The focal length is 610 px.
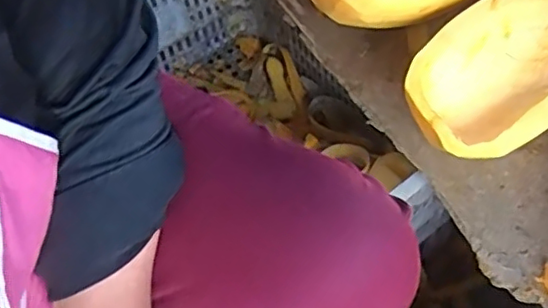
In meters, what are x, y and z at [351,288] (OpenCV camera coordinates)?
(0.049, 0.083, 0.382)

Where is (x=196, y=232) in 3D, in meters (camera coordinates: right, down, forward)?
(-0.048, 0.050, 0.407)

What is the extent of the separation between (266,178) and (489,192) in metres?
0.28

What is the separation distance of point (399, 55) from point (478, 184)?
0.553 ft

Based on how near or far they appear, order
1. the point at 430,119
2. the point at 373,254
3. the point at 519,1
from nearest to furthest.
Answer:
the point at 373,254 → the point at 430,119 → the point at 519,1

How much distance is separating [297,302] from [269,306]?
19mm

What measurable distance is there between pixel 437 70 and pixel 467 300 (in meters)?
0.36

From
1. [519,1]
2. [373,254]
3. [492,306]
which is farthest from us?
[492,306]

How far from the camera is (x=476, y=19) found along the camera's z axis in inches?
23.91

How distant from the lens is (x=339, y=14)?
0.63m

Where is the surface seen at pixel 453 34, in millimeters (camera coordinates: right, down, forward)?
(181, -120, 594)

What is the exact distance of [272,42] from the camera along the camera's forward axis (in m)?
1.01

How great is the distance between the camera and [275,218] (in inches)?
15.62

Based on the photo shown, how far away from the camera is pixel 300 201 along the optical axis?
39.3 cm

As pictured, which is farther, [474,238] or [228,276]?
[474,238]

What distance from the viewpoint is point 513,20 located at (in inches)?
24.30

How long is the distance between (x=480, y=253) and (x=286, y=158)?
0.800ft

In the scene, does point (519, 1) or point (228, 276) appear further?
point (519, 1)

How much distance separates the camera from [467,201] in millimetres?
575

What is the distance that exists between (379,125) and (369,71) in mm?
72

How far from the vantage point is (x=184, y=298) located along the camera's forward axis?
1.345 feet

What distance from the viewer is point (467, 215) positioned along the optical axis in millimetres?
563
